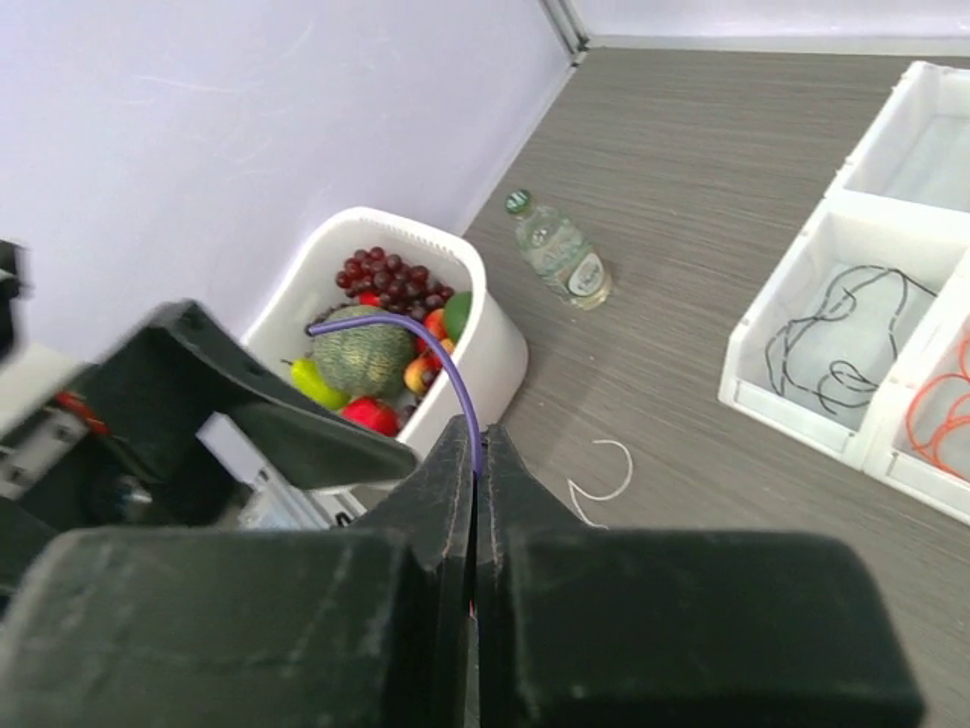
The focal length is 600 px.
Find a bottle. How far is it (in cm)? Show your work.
Position in the image: (561, 254)
Edges: (533, 267), (578, 229)
Apparent span = √((578 − 533)² + (267 − 229)²) = 59 px
Physical span ≈ 5.8 cm
Depth = focal length × physical span / apparent span = 600 × 5.8 / 59 = 59.0 cm
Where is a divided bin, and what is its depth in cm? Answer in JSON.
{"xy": [860, 317], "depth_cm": 50.0}
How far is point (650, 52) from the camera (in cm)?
78.7
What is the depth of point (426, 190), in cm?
85.7
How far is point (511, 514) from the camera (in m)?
0.087
